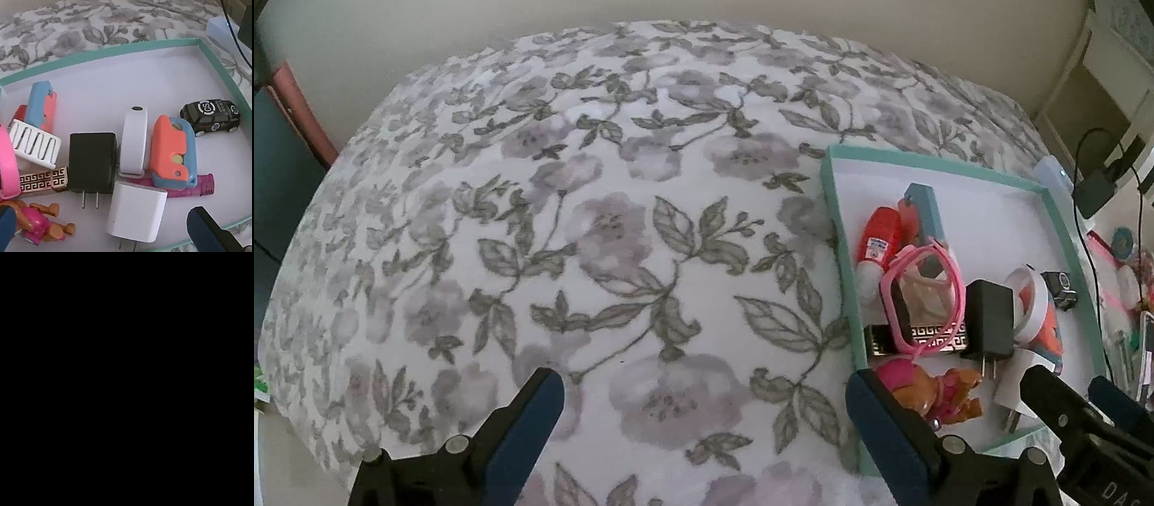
Query: What depth would a depth sensor at the camera report for the spot at (144, 43)?
Result: 10.0 inches.
Query: Does the camera see the spot at (107, 164) from a shorter distance than the spot at (77, 43)?
Result: Yes.
Query: The spot at (211, 65) or the spot at (24, 243), which one's closer?
Result: The spot at (24, 243).
Query: Is the spot at (97, 56) less than 5 inches from the camera?
Result: No.
Query: Find the distance between the spot at (41, 56) and the camera.
Result: 11.5 inches.
Query: I want to know how far the spot at (97, 56) is from the spot at (41, 56).
Result: 4.1 inches.
Query: Let me check the distance from the spot at (211, 65) to the spot at (77, 43).
Result: 8.0 inches.
